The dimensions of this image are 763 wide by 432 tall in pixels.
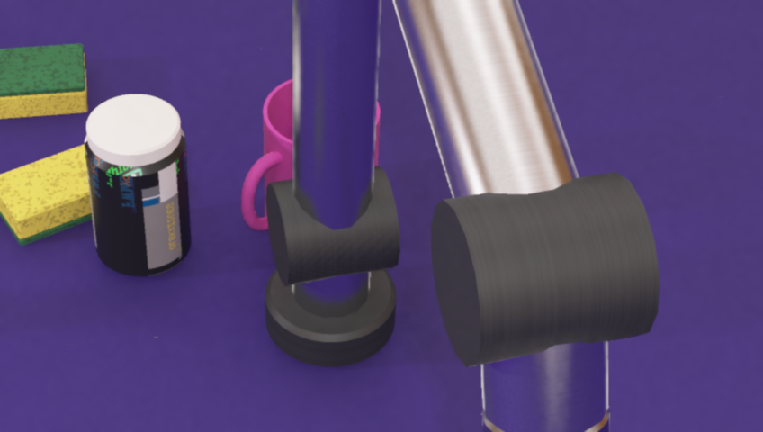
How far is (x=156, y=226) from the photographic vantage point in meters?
1.295

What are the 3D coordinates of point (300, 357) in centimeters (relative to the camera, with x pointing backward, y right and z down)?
(-126.8, -5.9, 10.4)

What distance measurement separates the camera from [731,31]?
1.588m

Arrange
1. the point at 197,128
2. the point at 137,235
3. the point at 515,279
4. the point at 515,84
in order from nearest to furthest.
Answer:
the point at 515,279 → the point at 515,84 → the point at 137,235 → the point at 197,128

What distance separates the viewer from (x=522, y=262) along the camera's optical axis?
0.725 meters

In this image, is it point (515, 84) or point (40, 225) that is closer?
point (515, 84)

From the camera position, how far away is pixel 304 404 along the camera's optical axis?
4.088ft

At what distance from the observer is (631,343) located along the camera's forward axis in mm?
1301

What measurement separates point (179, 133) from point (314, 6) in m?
0.236

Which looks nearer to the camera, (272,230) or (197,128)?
(272,230)

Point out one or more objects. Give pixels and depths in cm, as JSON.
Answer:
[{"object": "jar", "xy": [138, 184], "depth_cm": 126.2}]

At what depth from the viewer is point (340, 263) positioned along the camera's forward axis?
1.212 metres

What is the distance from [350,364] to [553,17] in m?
0.471

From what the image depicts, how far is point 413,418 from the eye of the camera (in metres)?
1.240

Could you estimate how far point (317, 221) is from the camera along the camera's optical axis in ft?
3.928

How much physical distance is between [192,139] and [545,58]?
1.081 ft

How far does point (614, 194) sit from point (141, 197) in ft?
1.941

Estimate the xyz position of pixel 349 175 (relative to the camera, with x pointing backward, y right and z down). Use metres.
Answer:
(-1.168, -0.022, -0.028)
